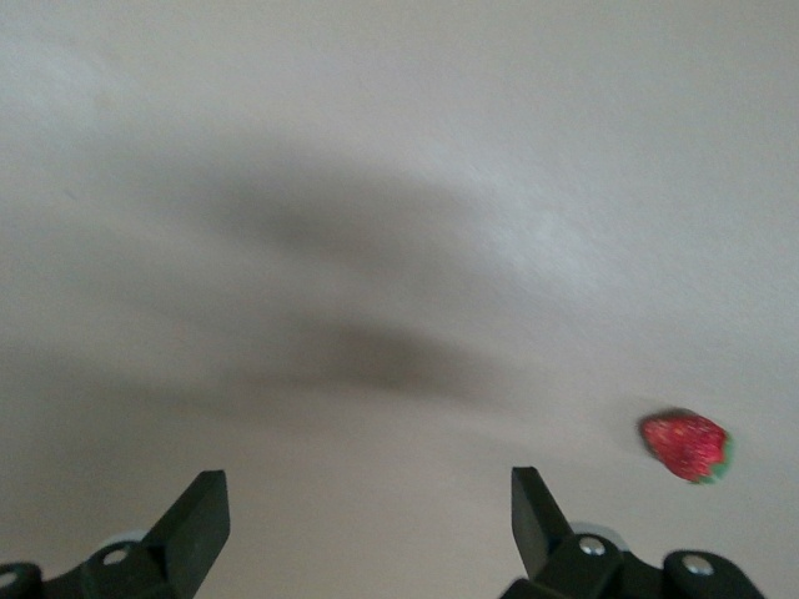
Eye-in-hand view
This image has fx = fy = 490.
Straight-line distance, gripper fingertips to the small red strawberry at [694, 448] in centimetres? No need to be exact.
16

